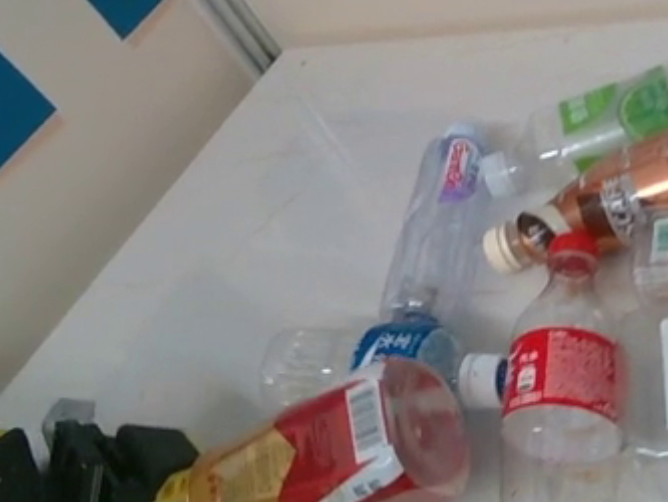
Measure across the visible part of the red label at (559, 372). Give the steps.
Real size ≈ 5.7 cm
Edge pixels: (509, 368), (623, 378)
Size in the image = √((623 - 509)² + (378 - 368)²) = 114 px
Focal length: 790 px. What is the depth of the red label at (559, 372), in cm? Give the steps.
Depth = focal length · real size / size in the image = 790 · 5.7 / 114 = 39.5 cm
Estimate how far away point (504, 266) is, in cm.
51.5
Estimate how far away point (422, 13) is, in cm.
80.0
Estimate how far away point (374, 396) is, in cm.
36.2
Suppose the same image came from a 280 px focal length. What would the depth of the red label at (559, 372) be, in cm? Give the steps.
Depth = focal length · real size / size in the image = 280 · 5.7 / 114 = 14.0 cm
